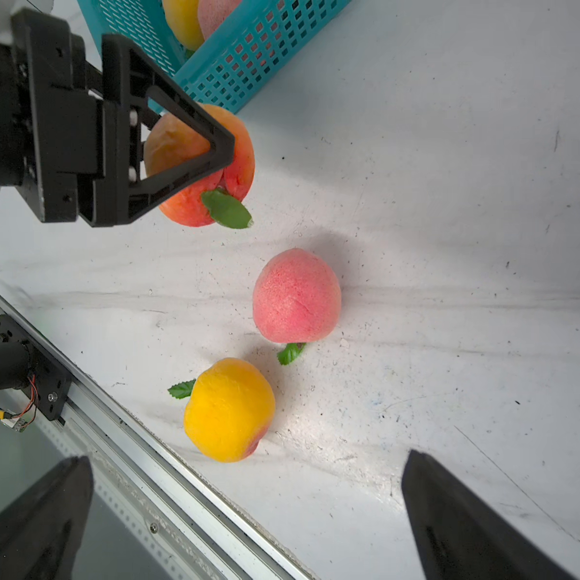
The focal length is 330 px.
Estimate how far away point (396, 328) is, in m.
0.262
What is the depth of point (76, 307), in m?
0.454
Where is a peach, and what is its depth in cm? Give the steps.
Pixel: (297, 291)
Edges: (297, 248), (297, 342)
Size in the image = 342 − 248 = 94 px
Actual size ≈ 6.8 cm
Depth = focal length × actual size / size in the image = 330 × 6.8 / 94 = 23.9 cm
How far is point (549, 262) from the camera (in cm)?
22.1
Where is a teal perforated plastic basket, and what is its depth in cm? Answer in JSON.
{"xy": [268, 29], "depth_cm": 26.7}
